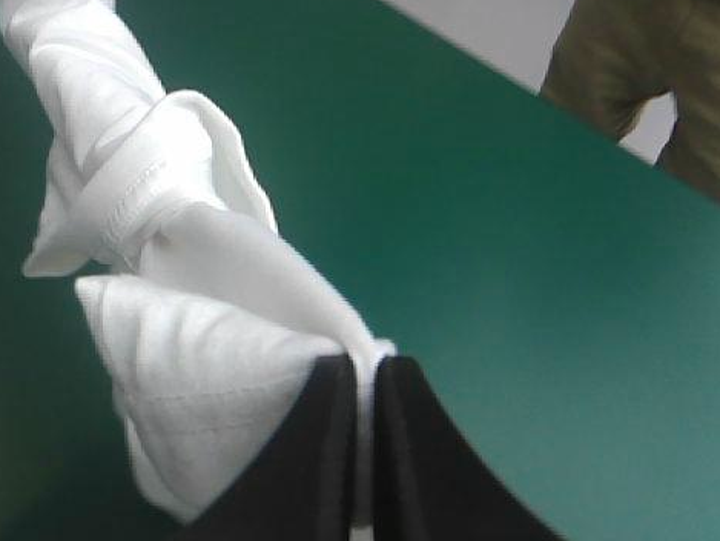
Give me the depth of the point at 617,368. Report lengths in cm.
63.7 cm
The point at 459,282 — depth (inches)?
26.1 in
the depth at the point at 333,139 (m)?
0.739 m
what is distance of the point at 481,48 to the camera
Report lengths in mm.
2140 mm
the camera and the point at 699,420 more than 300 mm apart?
yes
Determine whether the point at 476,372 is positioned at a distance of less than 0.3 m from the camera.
no
